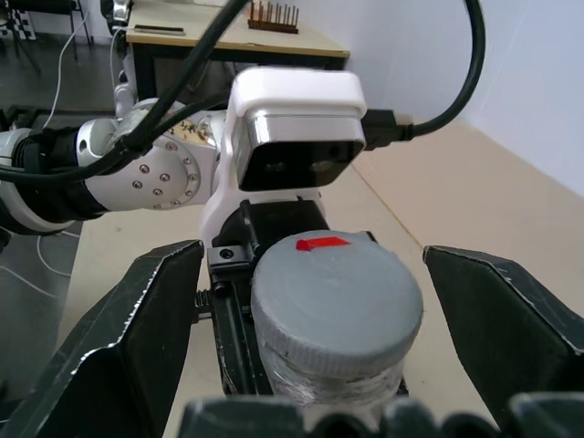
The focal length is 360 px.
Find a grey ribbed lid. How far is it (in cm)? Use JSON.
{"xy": [338, 309], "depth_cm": 8.9}
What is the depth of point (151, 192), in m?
0.225
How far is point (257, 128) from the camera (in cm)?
11.4
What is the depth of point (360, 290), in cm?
9.3
